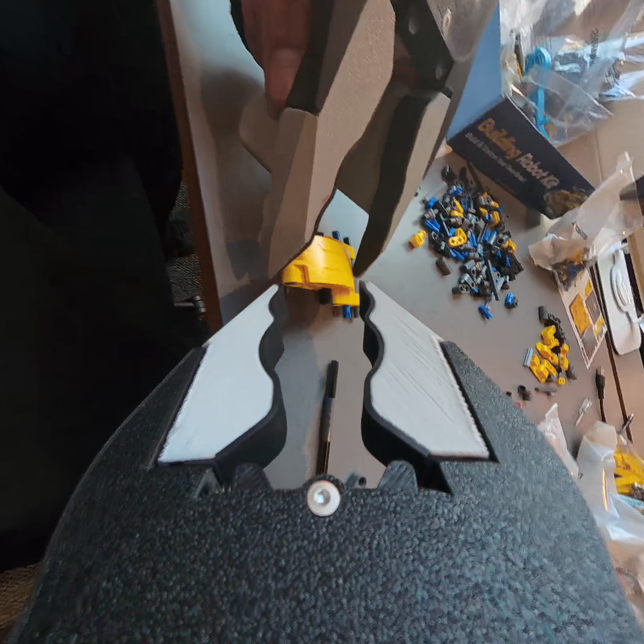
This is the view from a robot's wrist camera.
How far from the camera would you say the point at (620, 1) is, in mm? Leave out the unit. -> 223
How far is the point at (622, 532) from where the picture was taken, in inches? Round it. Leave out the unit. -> 11
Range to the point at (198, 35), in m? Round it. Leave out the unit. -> 0.16
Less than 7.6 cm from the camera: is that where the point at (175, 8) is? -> no
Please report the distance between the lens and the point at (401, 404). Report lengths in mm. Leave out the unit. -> 74
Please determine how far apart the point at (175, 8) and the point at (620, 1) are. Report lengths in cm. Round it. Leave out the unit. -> 34
